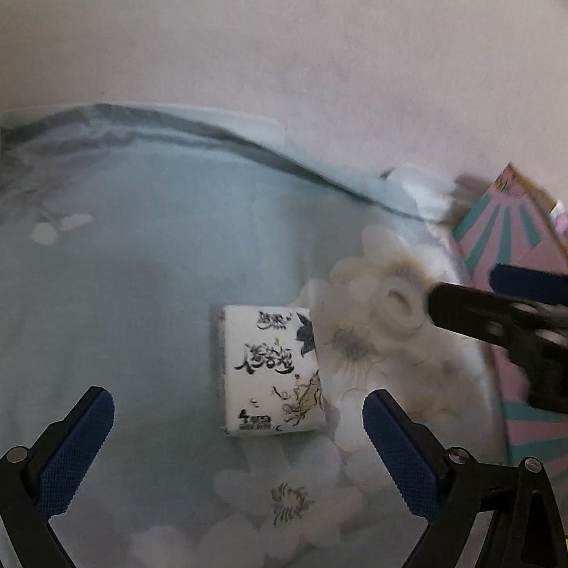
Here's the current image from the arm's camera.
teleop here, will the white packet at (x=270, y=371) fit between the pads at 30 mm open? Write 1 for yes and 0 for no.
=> 0
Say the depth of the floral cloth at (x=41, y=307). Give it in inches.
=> 5.3 in.
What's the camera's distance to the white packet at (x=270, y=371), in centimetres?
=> 14.2 cm.
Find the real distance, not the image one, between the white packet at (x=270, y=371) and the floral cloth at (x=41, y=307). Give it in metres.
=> 0.120 m.
